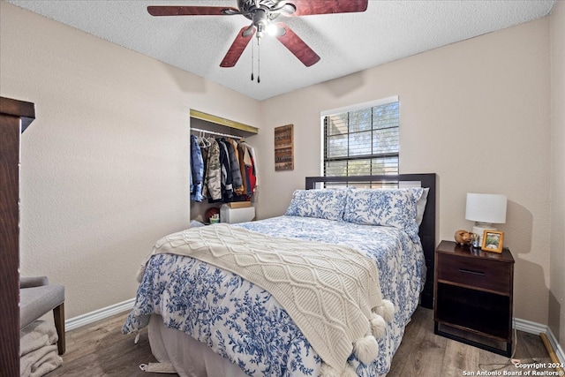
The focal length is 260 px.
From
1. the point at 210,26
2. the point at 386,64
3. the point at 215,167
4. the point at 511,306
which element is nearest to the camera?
the point at 511,306

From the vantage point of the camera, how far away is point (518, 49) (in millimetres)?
2086

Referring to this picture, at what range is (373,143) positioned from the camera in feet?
9.68

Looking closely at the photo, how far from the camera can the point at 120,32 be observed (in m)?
2.20

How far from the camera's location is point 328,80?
3180 mm

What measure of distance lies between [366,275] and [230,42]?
2.29 metres

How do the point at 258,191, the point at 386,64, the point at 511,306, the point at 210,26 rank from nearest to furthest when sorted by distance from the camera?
the point at 511,306, the point at 210,26, the point at 386,64, the point at 258,191

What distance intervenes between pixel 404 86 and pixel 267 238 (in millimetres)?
2168

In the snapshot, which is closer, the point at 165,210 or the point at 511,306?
the point at 511,306

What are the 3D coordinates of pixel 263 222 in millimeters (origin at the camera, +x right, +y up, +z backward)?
(-183, -324, -2465)

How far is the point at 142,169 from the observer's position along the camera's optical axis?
8.41ft

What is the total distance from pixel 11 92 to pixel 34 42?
0.43m

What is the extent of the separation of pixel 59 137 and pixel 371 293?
2.54 m

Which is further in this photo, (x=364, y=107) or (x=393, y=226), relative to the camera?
(x=364, y=107)

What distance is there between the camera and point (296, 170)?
351 centimetres

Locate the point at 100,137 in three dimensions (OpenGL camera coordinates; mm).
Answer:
(-1626, 457, -2275)

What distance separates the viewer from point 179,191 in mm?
2891

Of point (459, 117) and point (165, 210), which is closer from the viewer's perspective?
point (459, 117)

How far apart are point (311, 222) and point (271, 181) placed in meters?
1.47

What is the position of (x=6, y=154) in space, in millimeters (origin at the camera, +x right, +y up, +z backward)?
(-408, 51, -378)

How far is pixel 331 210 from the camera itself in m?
2.64

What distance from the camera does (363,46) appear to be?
2426 mm

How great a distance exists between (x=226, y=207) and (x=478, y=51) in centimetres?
315
